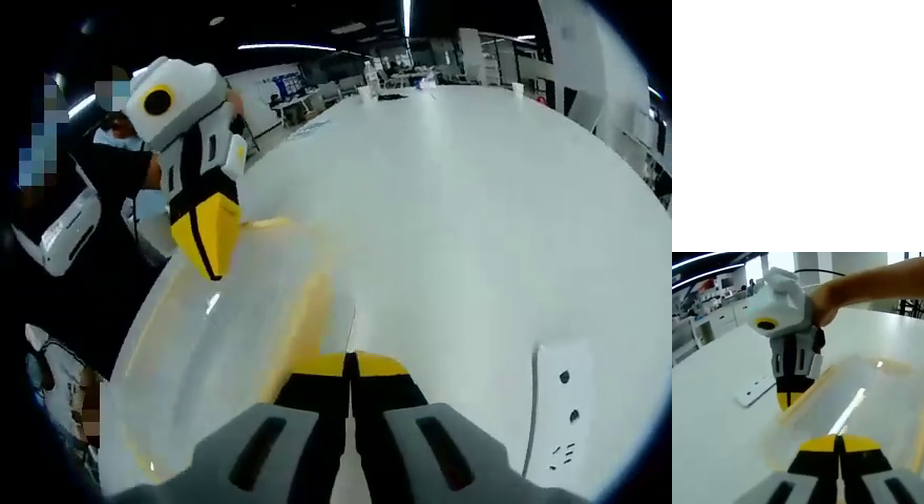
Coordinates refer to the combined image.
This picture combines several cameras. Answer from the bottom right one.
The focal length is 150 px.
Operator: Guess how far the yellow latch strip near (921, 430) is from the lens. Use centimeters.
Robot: 16.8 cm
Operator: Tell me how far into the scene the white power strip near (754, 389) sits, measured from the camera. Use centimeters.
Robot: 33.5 cm
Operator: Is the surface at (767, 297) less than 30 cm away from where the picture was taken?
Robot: Yep
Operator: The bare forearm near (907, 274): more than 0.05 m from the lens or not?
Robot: Yep
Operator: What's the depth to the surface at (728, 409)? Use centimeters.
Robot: 30.3 cm
